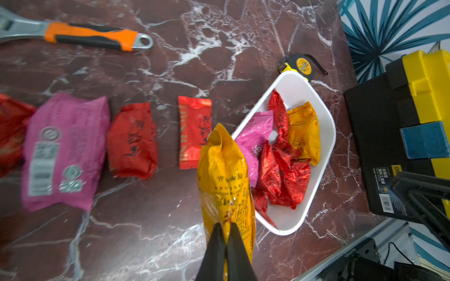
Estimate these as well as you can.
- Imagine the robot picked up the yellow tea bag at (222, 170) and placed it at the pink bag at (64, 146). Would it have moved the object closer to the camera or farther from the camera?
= farther
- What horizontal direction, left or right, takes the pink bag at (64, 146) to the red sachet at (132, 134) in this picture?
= right
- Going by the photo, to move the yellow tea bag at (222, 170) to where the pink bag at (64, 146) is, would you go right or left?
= left
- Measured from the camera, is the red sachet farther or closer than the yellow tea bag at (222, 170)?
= farther
